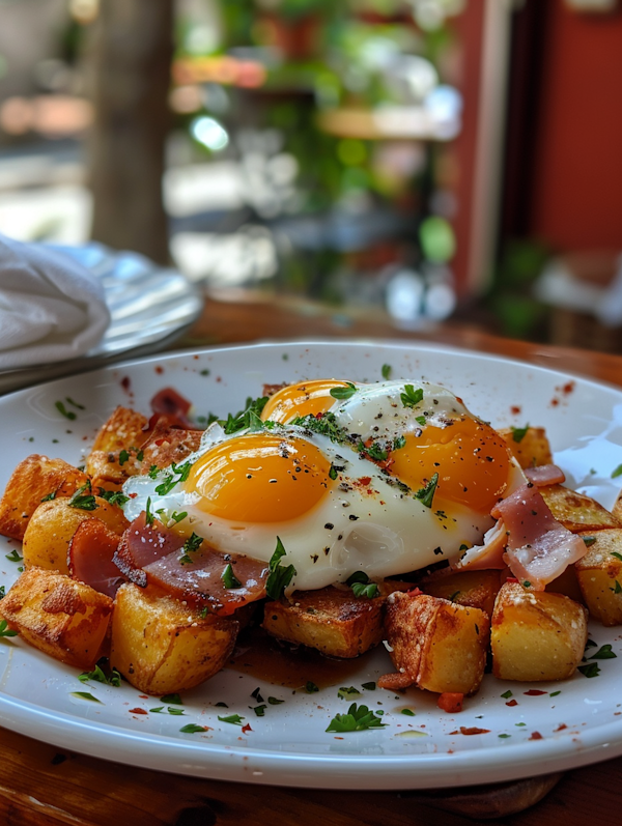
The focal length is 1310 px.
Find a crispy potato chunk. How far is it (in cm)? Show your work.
Location: (328, 621)
Opposite edges: (263, 616), (382, 625)
Size in pixels = √((382 − 263)² + (625 − 616)²) = 119 px
Physical size ≈ 3.3 cm
Distance = focal length × physical size / size in pixels = 1310 × 3.3 / 119 = 36.3 cm
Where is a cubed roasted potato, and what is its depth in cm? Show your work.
Location: (166, 642)
Opposite edges: (112, 625), (226, 659)
Size in pixels = √((226 − 112)² + (659 − 625)²) = 119 px
Physical size ≈ 3.2 cm
Distance = focal length × physical size / size in pixels = 1310 × 3.2 / 119 = 35.2 cm
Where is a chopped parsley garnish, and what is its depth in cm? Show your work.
Location: (278, 573)
Opposite edges: (276, 598), (279, 538)
Size in pixels = √((279 − 276)² + (598 − 538)²) = 60 px
Physical size ≈ 1.7 cm
Distance = focal length × physical size / size in pixels = 1310 × 1.7 / 60 = 37.1 cm
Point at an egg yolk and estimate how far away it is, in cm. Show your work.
Location: (259, 479)
Opposite edges: (185, 483), (329, 473)
Size in pixels = √((329 − 185)² + (483 − 473)²) = 144 px
Physical size ≈ 4.3 cm
Distance = focal length × physical size / size in pixels = 1310 × 4.3 / 144 = 39.1 cm
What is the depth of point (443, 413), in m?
0.431
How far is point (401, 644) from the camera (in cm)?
36.2
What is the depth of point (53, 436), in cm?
47.3
